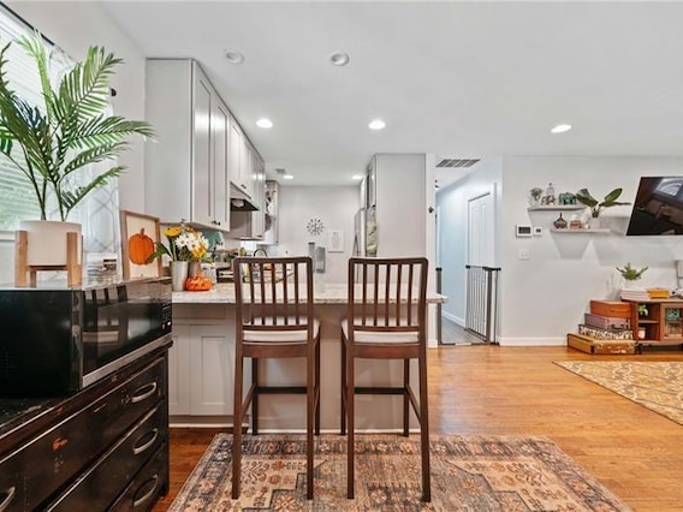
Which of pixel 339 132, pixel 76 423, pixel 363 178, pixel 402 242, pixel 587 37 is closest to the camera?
pixel 76 423

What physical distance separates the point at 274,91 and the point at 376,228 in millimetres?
2259

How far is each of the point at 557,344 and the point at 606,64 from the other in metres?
3.42

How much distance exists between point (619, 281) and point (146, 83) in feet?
18.9

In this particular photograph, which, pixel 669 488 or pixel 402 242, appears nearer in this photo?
pixel 669 488

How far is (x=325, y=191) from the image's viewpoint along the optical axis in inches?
263

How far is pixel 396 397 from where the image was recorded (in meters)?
2.23

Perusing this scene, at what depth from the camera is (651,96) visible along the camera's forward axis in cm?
291

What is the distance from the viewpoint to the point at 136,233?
1.92 metres

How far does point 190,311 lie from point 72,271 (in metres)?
1.09

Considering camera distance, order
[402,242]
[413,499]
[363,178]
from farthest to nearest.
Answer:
[363,178], [402,242], [413,499]

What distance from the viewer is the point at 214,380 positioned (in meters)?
2.24

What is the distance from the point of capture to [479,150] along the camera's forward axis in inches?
172

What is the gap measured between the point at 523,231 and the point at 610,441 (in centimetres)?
287

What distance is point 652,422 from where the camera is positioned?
2.46 m

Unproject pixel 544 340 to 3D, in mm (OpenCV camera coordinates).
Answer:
(2661, 1115, 4556)

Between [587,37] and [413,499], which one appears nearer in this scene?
[413,499]

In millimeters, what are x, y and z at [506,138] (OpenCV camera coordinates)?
(1866, -1331, 3903)

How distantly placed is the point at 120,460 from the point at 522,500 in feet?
5.88

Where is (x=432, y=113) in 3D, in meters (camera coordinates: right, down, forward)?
(0.85, -1.34, 3.21)

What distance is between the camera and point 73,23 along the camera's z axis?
1.66 meters

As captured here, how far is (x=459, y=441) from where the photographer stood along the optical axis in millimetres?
2175

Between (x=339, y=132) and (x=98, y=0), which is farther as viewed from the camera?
(x=339, y=132)
